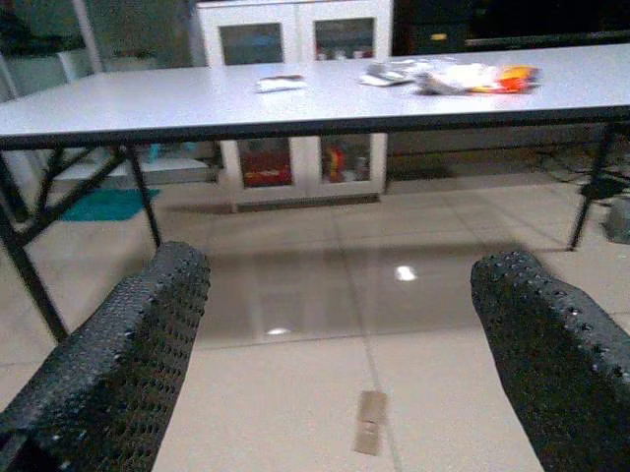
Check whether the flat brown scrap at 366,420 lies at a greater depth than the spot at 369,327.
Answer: no
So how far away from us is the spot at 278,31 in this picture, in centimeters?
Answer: 153.2 cm
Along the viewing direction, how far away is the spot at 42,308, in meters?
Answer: 0.879 m
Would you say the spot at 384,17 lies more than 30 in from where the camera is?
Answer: yes
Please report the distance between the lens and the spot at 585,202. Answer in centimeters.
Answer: 141.6 cm
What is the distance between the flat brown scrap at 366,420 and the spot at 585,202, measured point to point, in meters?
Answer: 1.122 m
